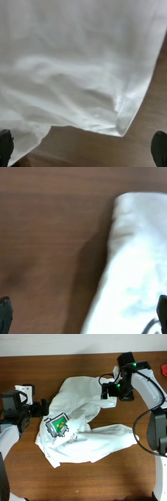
Please estimate the fingertips' distance from the shirt at (155,255). Answer in centimeters.

17.1 cm

